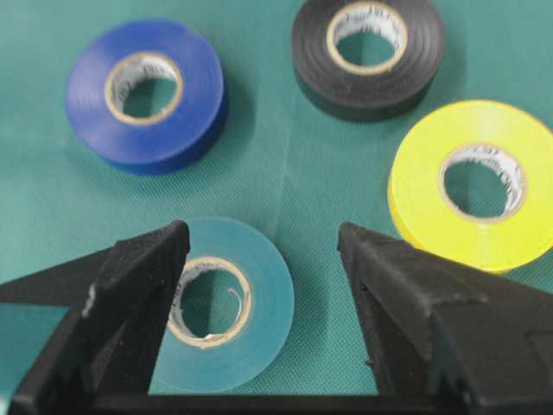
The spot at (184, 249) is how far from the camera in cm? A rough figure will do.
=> 15 cm.
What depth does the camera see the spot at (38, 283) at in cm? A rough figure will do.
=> 10 cm.
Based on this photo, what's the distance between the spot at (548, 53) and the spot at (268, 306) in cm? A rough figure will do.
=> 18 cm.
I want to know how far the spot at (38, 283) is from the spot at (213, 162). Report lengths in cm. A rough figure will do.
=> 17 cm.
